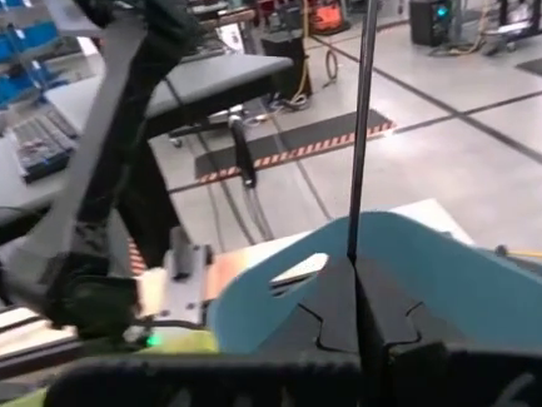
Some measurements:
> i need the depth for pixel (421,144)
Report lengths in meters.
About 2.39 m
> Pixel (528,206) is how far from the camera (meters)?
About 1.70 m
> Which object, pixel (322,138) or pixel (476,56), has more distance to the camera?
Pixel (476,56)
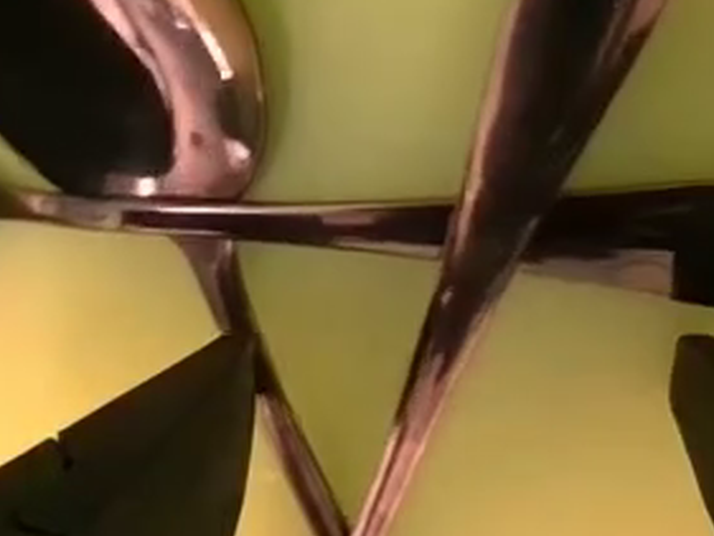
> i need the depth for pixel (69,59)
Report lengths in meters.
About 0.09 m
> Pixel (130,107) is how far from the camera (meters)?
About 0.10 m
